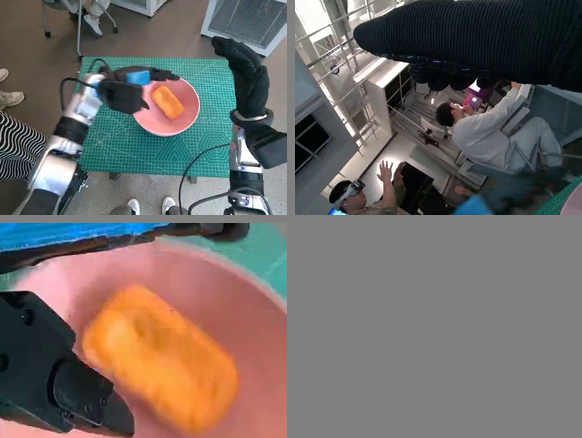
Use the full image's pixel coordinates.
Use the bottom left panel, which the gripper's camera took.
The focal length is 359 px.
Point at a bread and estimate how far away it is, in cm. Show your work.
Position in the image: (159, 358)
Opposite edges: (99, 312), (228, 411)
Size in the image = sqrt((228 - 99)**2 + (411 - 312)**2) = 163 px
Physical size ~ 11.5 cm
Depth = focal length * physical size / size in the image = 359 * 11.5 / 163 = 25.3 cm
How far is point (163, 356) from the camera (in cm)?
25.0
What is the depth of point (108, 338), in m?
0.243
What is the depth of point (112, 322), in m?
0.248
